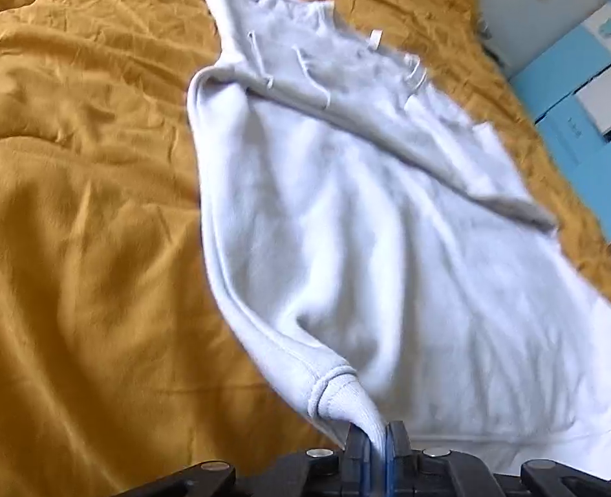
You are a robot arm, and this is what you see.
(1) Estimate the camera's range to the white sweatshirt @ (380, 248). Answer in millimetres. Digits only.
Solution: 285
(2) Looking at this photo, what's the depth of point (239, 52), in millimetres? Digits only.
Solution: 383
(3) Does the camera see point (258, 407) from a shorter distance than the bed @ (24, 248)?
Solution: No
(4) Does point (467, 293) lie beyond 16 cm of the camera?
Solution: Yes
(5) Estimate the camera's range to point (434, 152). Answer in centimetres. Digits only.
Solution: 49.7
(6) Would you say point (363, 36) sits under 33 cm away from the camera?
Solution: No
